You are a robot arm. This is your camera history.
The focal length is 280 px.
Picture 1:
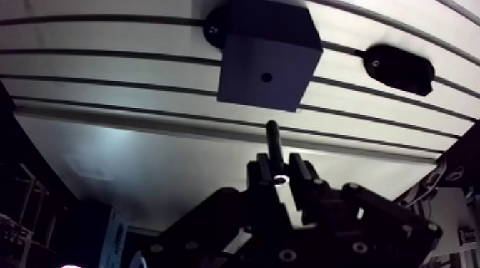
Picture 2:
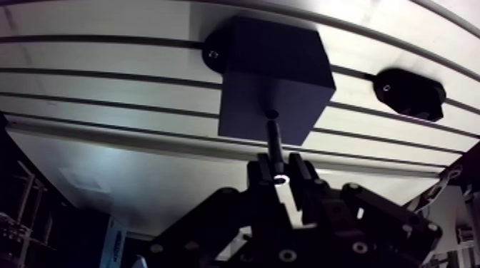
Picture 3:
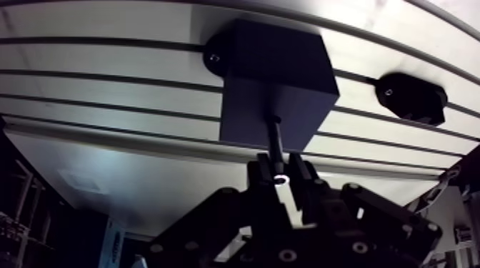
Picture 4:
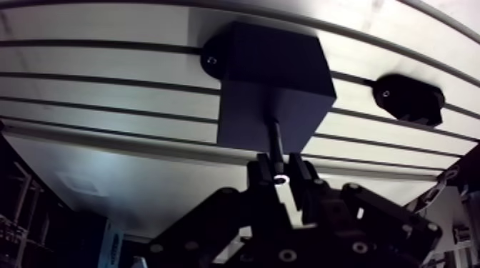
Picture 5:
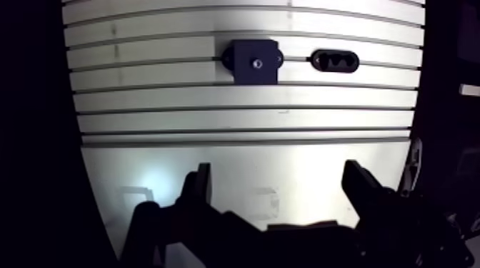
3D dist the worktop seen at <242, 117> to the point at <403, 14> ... 42.9 cm
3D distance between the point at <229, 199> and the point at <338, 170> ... 26.9 cm
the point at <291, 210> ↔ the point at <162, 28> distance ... 50.4 cm
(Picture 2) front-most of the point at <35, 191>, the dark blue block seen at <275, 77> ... the dark blue block seen at <275, 77>
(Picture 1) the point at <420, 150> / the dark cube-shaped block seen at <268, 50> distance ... 38.9 cm
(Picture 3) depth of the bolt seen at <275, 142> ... 18.3 cm
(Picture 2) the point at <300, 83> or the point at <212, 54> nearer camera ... the point at <300, 83>
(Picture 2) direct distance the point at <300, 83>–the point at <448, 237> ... 309.1 cm
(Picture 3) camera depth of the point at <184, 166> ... 39.1 cm
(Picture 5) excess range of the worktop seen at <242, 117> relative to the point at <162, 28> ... 7.6 cm
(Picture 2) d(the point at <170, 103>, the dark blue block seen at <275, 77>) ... 16.3 cm
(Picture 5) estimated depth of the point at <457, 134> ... 163.2 cm
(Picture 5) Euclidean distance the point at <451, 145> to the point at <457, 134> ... 10.9 cm
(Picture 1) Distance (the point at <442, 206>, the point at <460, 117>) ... 285.5 cm
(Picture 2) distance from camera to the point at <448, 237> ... 202.8 cm
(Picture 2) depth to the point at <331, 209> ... 10.5 cm
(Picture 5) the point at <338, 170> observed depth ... 61.4 cm
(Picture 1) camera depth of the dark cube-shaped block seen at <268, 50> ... 19.8 cm
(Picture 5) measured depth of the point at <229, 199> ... 64.3 cm
